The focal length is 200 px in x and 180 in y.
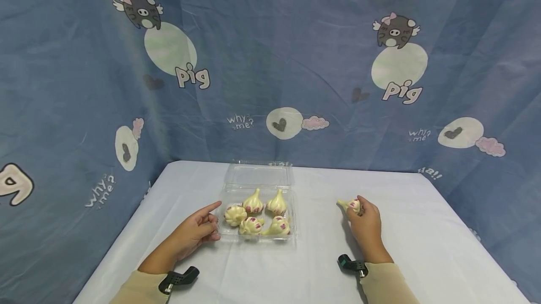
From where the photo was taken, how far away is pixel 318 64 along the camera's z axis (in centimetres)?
56.6

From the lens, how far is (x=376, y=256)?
0.461m

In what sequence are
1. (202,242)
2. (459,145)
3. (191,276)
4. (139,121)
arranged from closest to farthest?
1. (191,276)
2. (202,242)
3. (139,121)
4. (459,145)

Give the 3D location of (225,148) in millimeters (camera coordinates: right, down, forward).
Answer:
(-190, -12, 742)

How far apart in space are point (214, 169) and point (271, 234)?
13.85 inches

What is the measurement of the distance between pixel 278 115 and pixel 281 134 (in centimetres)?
8.3

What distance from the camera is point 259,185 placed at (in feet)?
2.306

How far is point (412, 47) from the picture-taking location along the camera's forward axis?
0.507m

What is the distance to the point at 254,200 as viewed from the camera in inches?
23.20

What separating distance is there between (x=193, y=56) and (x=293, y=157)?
48.1 cm

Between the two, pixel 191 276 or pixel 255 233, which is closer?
pixel 191 276

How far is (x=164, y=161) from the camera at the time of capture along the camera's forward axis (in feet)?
2.469

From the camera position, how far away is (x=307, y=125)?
687 mm

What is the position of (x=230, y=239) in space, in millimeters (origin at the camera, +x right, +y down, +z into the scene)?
(-123, 257, 539)

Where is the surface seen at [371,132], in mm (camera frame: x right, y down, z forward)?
(321, -72, 701)

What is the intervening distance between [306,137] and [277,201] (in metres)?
0.272

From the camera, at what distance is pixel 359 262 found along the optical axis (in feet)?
1.578

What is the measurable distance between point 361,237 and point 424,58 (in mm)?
521

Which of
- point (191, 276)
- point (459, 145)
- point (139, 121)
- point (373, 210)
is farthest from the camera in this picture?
point (459, 145)

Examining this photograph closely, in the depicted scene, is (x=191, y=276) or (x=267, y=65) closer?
(x=191, y=276)

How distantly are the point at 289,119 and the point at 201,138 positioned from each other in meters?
0.318

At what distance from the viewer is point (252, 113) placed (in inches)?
26.02

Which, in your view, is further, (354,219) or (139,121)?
(139,121)
